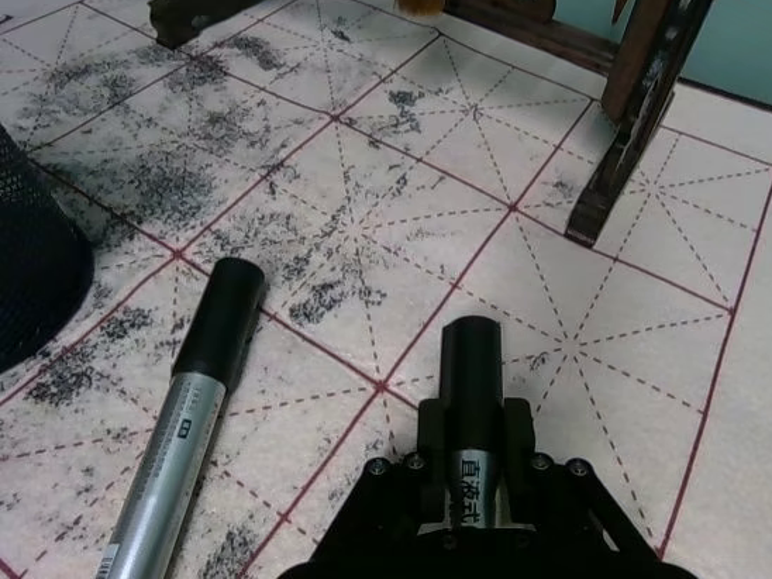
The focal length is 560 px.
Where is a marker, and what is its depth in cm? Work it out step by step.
Pixel: (207, 366)
Edge pixels: (159, 415), (210, 434)
Size in pixels = √((210 − 159)² + (434 − 415)²) = 54 px
Actual size ≈ 1.6 cm
Depth = focal length × actual size / size in pixels = 560 × 1.6 / 54 = 16.6 cm
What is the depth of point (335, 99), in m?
0.287
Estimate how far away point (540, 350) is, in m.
0.203
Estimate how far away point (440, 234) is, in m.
0.234
